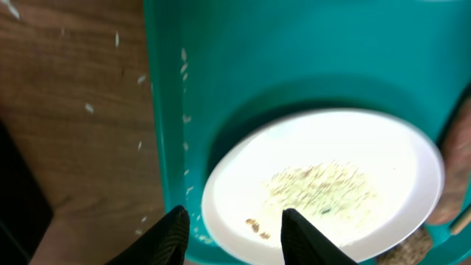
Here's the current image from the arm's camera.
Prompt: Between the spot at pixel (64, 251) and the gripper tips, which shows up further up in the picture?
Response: the gripper tips

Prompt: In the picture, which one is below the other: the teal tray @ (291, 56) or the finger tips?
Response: the finger tips

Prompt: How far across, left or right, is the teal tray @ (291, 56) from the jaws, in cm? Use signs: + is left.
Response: -3.6

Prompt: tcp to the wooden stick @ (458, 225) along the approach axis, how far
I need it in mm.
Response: 101

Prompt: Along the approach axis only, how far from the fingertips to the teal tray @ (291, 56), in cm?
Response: 8.6

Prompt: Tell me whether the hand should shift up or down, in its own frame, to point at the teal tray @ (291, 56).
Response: up

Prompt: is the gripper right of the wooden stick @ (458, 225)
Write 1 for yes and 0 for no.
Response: 0

